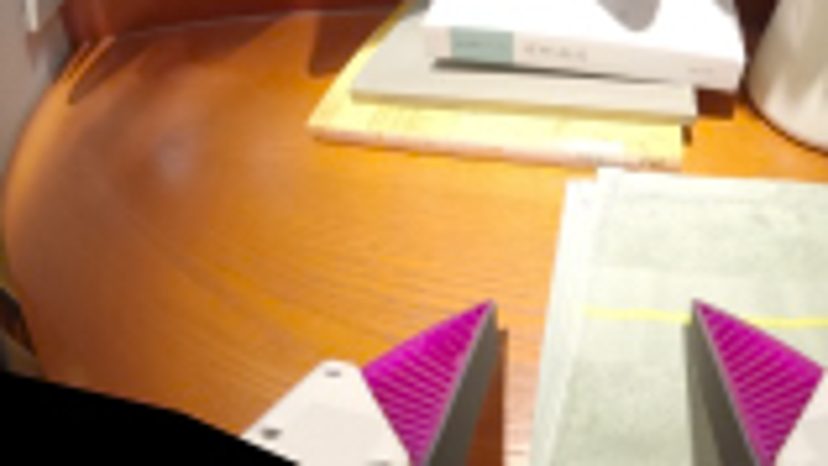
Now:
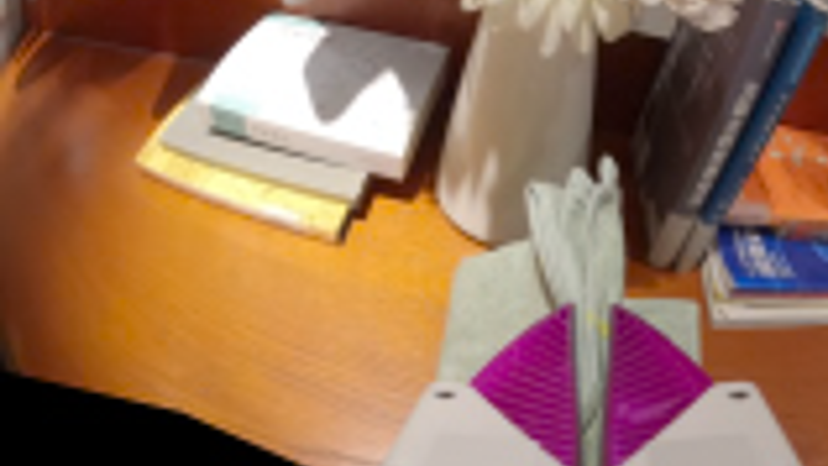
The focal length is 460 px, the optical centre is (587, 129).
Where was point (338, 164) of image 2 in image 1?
[652, 80]
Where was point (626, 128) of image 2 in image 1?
out of view
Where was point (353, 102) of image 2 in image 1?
[659, 7]
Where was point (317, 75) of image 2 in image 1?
out of view
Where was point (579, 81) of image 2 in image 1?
out of view
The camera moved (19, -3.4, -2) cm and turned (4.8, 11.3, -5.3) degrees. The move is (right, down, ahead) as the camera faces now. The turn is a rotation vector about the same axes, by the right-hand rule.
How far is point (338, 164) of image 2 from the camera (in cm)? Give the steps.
Match in image 1: (652, 80)
Lens distortion: too large to triangulate
Depth by eye: about 33.7 cm
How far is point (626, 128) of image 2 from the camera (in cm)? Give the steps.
Match in image 1: out of view, so can't triangulate
Depth by eye: about 49.3 cm
